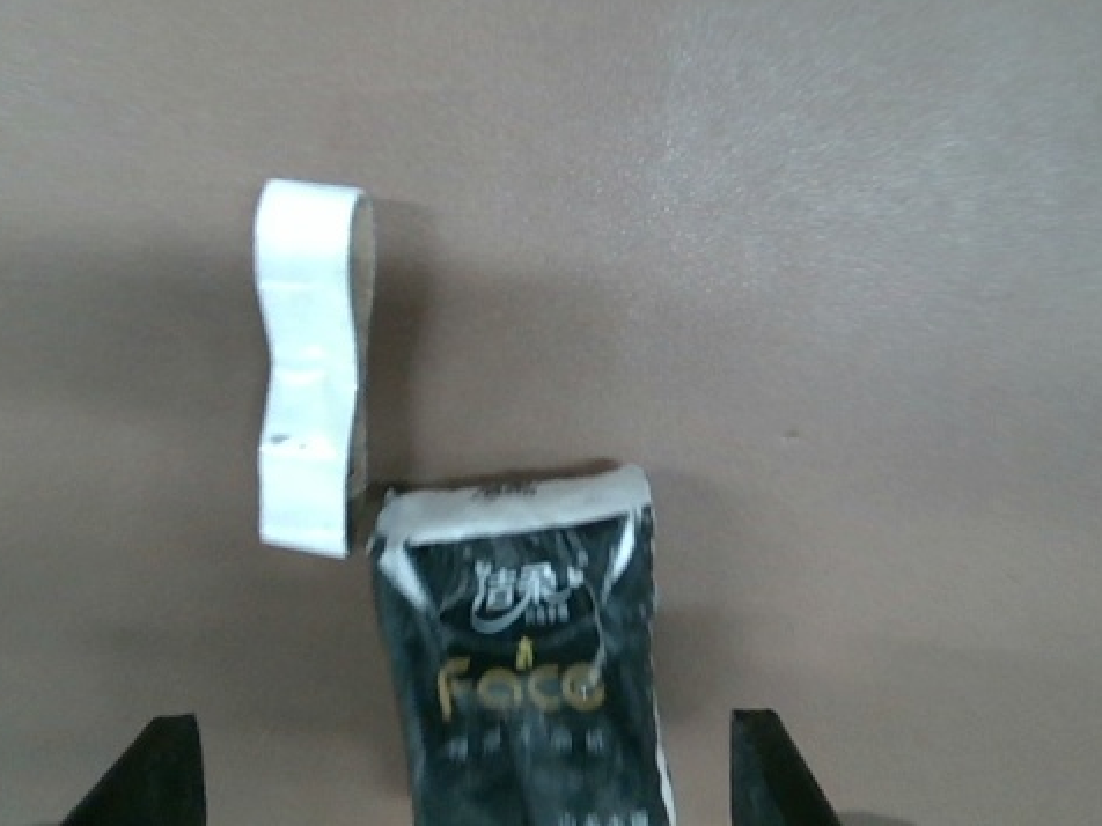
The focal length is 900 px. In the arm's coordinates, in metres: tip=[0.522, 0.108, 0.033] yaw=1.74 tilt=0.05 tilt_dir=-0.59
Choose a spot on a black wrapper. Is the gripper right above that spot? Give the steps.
Black wrapper: pixel (526, 658)
Where the gripper would land: (468, 725)
Offset right in the picture ≈ 0.011 m
Offset up in the picture ≈ 0.014 m
Picture right, in the arm's axes = (cos(yaw), sin(yaw)) = (cos(1.74), sin(1.74)) = (-0.168, 0.986)
Picture up, in the arm's axes = (-sin(yaw), cos(yaw)) = (-0.986, -0.168)
Move = offset right × picture right + offset up × picture up = 0.011 × (-0.168, 0.986) + 0.014 × (-0.986, -0.168) = (-0.016, 0.008) m
New position = tip + move = (0.522, 0.108) + (-0.016, 0.008) = (0.506, 0.116) m
Distance to move = √((-0.016)² + 0.008²) = 0.018 m
Lined up (within 0.02 m)? 0.018 < 0.02, so yes
